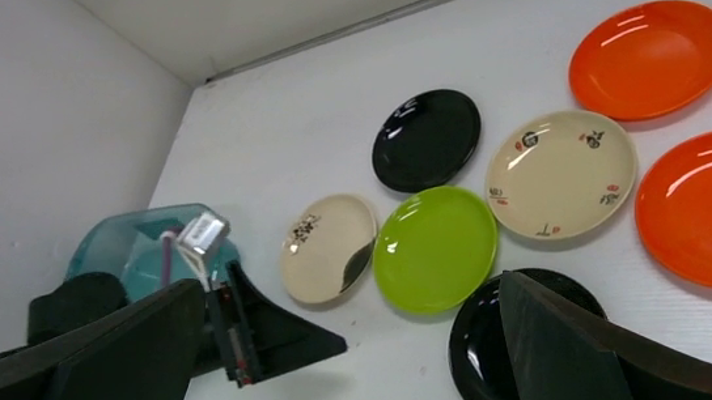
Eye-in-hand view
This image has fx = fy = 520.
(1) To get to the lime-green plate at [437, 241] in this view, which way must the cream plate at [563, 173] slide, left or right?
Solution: left
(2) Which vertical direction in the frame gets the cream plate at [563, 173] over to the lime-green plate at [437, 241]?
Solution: down
